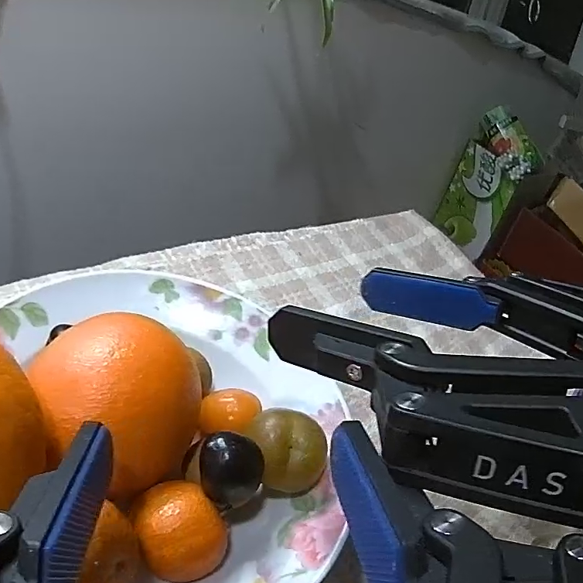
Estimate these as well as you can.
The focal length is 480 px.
Before I do anything, I need to know how wide the dark plum is. In mm, please.
22 mm
Of the small kumquat and the dark plum, which has the smaller depth?
The dark plum, I think.
need distance the green-brown fruit at (290,448) to the dark plum at (230,465)
In mm, please.
It's about 28 mm.
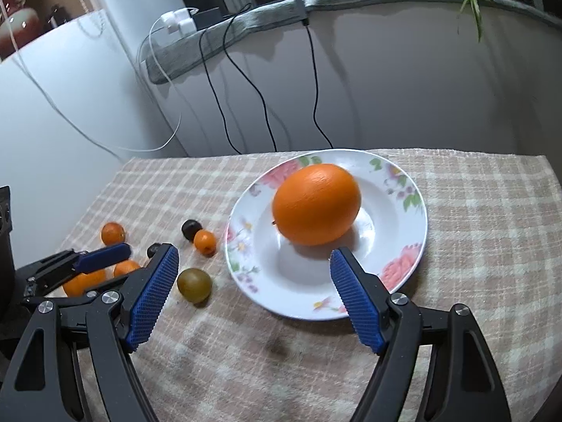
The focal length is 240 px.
Before I do anything, I need to know how wide the big orange is. In mm, please.
67 mm
need distance the white floral plate at (401,271) to the big orange at (317,204)
In mm, please.
It's about 80 mm.
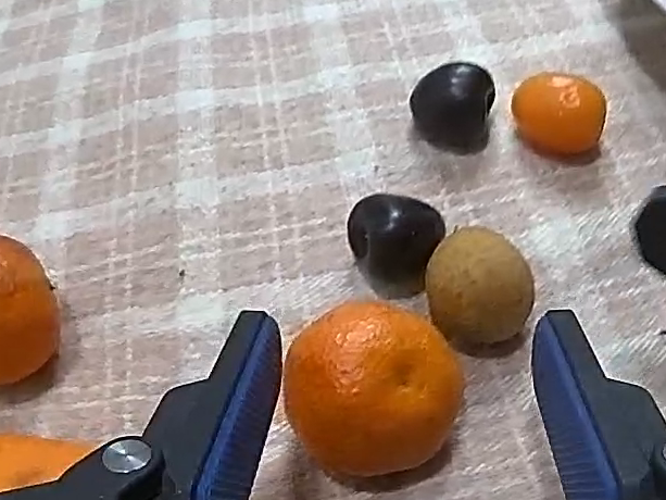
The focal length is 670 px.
Before I do anything, I need to know how wide the brown round fruit is. In mm, please.
25 mm
need distance the beige checked cloth at (117,84) to the dark plum at (393,235)
In mm, please.
It's about 125 mm.
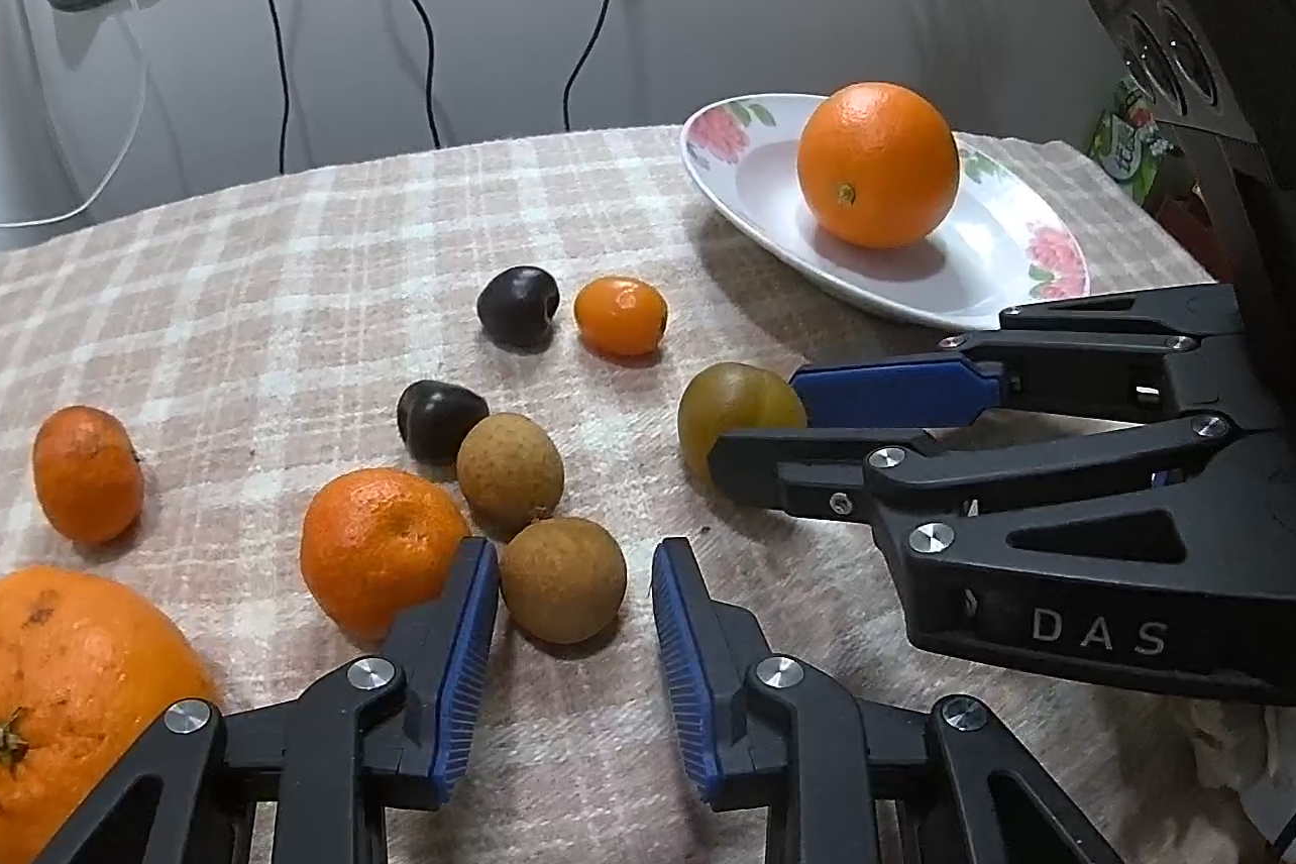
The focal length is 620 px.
Before I do anything, I need to know how wide the kumquat is. In mm, please.
28 mm
need distance the small mandarin at (86,473) to the brown longan at (563,579)
In mm, please.
It's about 127 mm.
